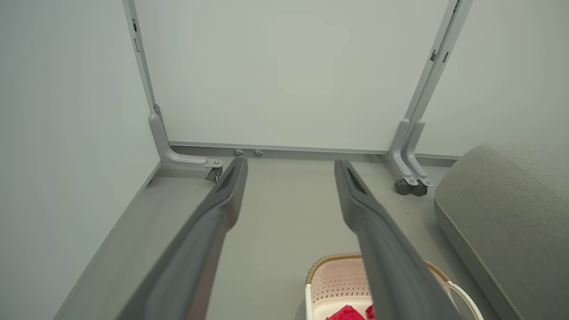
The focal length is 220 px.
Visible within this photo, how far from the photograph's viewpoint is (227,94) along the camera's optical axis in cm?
77.1

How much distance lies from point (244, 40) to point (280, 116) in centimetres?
28.7

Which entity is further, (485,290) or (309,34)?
(309,34)

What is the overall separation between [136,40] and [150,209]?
1.646 ft

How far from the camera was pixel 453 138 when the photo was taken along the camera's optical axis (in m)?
0.93

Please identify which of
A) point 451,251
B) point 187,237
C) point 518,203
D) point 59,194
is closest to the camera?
point 187,237

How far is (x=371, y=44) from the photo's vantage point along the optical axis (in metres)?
0.71

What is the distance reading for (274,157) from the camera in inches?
38.44

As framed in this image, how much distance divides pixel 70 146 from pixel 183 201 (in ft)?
1.25

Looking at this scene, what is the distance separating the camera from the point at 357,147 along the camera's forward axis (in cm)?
93.8

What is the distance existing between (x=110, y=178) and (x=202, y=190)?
1.000ft

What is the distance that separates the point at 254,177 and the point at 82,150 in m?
0.53

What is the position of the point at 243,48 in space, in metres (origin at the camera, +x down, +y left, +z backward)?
(-0.333, 0.129, -0.692)

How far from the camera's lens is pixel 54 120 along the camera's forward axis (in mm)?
356

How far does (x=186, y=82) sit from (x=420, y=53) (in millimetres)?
809

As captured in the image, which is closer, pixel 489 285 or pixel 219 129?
pixel 489 285

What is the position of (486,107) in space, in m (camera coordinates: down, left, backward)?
(-0.182, -0.827, -0.856)

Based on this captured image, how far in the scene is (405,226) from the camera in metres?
0.72

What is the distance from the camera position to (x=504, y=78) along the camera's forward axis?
790mm

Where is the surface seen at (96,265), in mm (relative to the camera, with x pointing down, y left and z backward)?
(292, 481, -531)

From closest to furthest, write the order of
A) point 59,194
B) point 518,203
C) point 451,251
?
point 59,194, point 518,203, point 451,251

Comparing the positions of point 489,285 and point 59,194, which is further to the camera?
point 489,285

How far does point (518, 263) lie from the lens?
1.357ft
